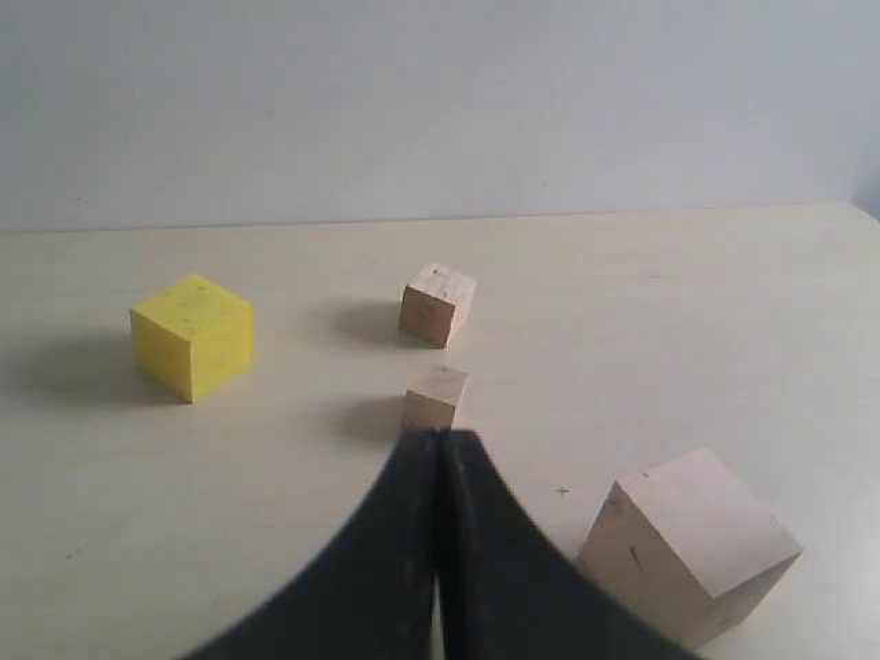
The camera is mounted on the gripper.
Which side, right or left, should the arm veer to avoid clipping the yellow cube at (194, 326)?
right
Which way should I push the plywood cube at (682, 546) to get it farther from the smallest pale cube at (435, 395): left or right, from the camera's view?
right
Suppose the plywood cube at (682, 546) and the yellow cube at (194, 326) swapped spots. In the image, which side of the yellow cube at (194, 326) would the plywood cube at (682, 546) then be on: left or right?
left
